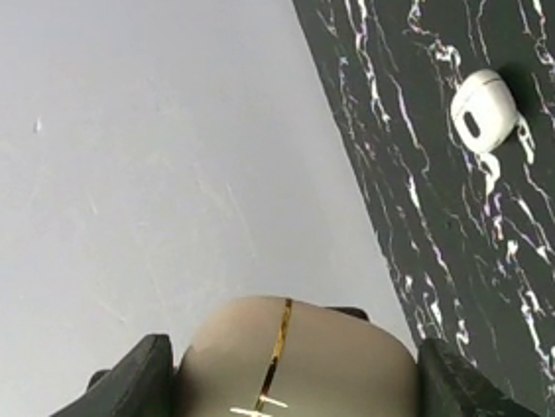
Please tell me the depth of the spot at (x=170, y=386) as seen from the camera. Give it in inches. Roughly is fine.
About 5 inches.
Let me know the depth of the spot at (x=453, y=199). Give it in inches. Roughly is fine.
About 23 inches.
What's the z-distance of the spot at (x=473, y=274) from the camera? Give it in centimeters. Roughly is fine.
About 60 centimeters.
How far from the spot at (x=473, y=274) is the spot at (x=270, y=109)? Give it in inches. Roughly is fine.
About 12 inches.
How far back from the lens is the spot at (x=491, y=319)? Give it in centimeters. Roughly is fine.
About 59 centimeters.
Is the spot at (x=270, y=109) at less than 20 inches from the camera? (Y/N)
N.
